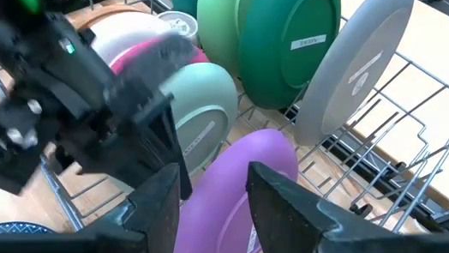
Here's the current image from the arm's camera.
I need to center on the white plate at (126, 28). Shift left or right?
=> left
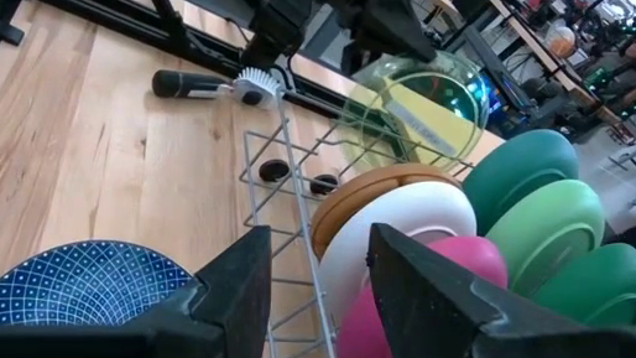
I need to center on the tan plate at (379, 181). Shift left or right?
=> right
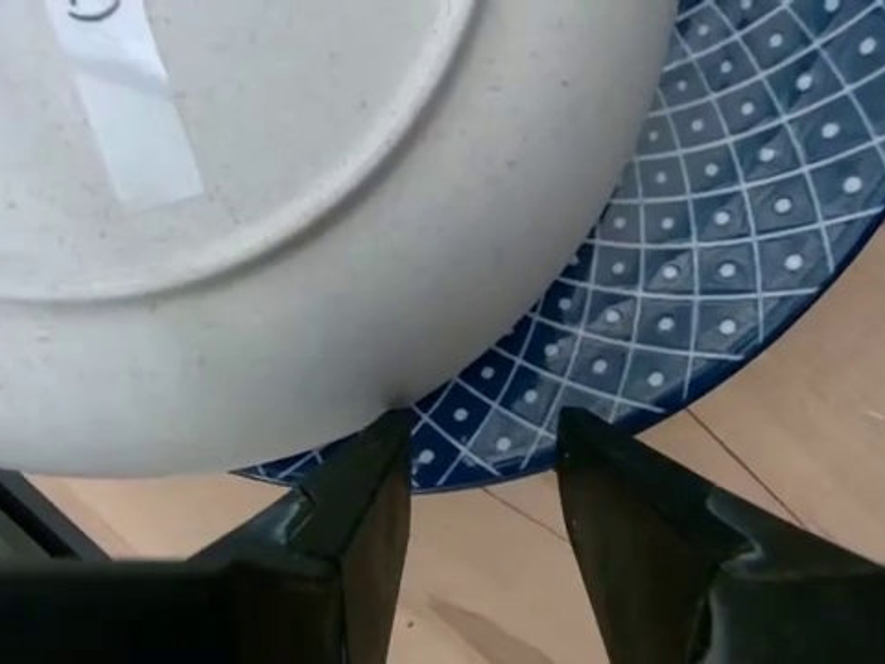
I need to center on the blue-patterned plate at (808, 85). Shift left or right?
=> right
